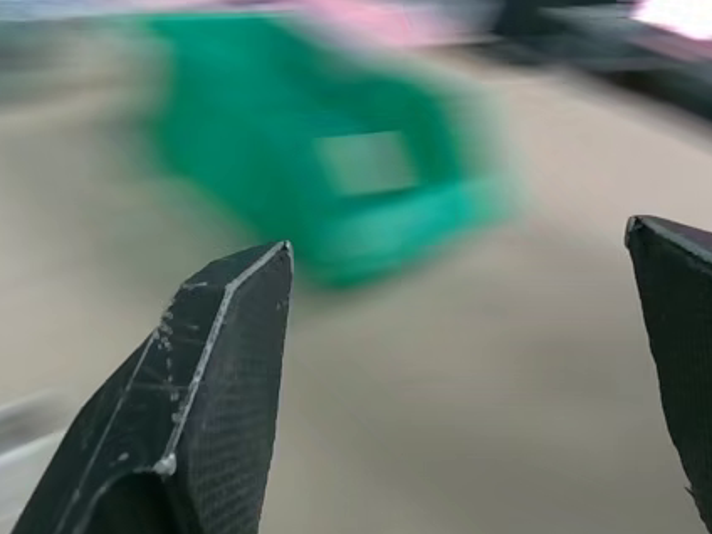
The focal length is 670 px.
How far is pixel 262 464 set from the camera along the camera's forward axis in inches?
3.25

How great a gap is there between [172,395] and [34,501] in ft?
0.046

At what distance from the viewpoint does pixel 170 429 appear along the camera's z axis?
0.062m

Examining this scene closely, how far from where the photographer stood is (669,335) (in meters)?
0.085

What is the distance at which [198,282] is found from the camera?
79mm

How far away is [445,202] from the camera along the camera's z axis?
32.4cm

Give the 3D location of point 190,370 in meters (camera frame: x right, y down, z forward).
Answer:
(-0.016, 0.010, 0.066)

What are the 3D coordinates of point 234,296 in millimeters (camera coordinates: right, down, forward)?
(-14, 3, 76)

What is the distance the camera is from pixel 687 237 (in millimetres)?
84

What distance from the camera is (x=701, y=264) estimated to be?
0.076 meters

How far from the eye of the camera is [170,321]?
0.072m

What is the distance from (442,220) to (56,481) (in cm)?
27.2

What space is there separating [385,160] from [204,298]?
0.312 m

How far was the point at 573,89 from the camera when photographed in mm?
790

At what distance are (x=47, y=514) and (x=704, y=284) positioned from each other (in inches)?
2.78

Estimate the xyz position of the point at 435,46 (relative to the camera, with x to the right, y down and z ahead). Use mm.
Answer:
(101, -280, 816)
